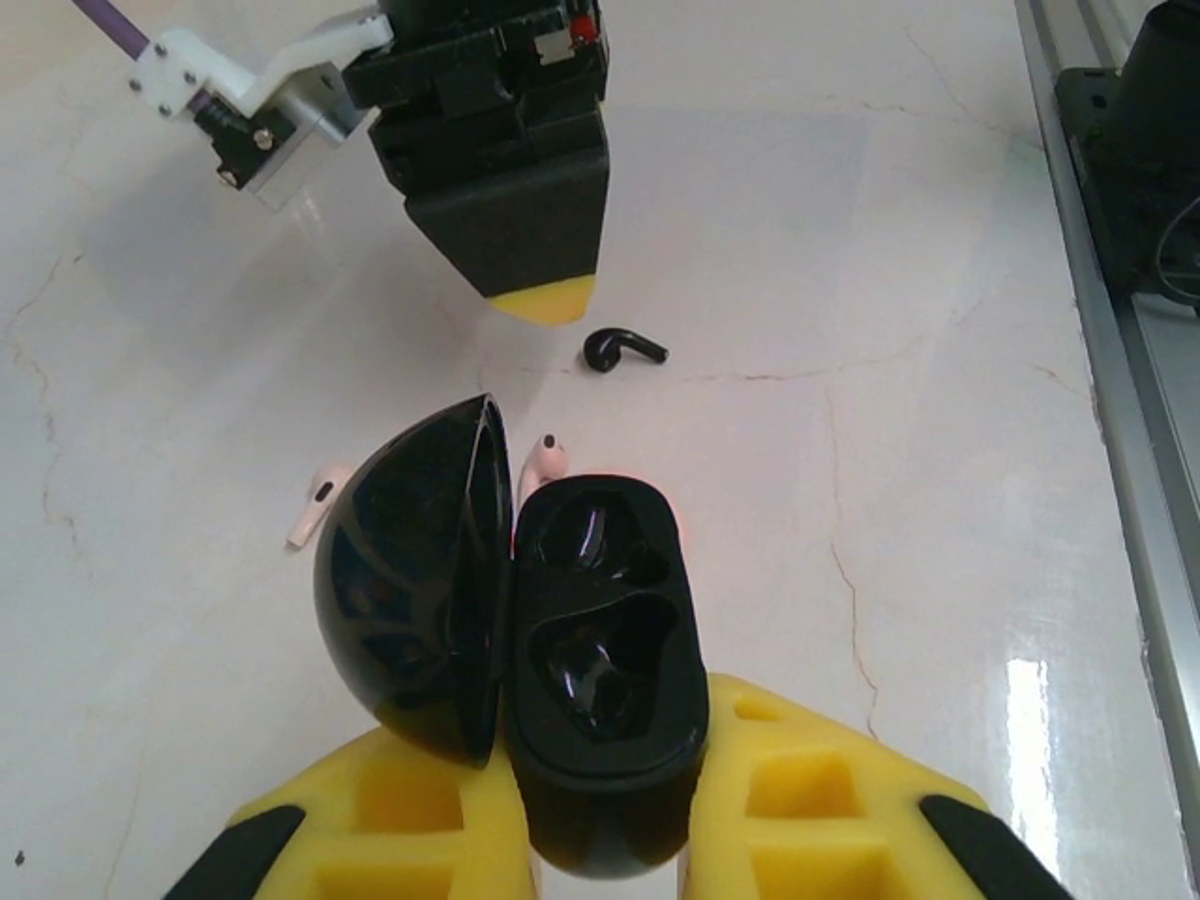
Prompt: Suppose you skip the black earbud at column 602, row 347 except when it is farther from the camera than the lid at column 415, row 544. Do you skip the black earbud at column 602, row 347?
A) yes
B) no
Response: B

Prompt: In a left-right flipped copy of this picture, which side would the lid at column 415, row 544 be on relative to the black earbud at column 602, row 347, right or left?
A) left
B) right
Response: B

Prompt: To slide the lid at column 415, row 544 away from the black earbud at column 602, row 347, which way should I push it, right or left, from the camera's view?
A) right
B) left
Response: B

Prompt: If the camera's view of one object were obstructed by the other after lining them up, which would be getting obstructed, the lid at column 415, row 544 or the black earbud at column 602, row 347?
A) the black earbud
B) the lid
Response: A

